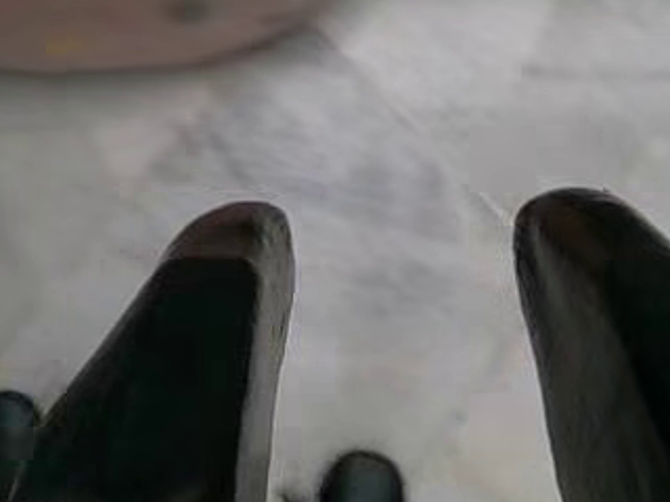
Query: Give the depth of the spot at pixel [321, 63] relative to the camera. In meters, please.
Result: About 0.695 metres.
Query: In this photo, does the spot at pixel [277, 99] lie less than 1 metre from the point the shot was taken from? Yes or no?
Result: Yes.
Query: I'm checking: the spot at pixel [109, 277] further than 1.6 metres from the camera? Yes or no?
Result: No.
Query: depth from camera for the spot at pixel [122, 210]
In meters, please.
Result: About 0.693 metres.
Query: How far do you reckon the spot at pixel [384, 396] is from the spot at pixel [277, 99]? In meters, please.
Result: About 0.252 metres.
